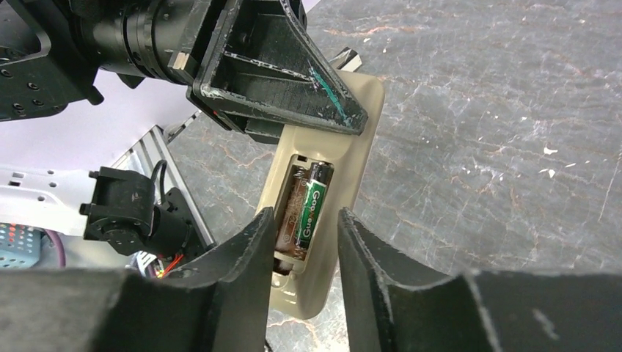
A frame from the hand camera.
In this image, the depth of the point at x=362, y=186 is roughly 0.388 m.
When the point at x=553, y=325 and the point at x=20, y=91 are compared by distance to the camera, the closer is the point at x=553, y=325.
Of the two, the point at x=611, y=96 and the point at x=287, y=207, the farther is the point at x=611, y=96.
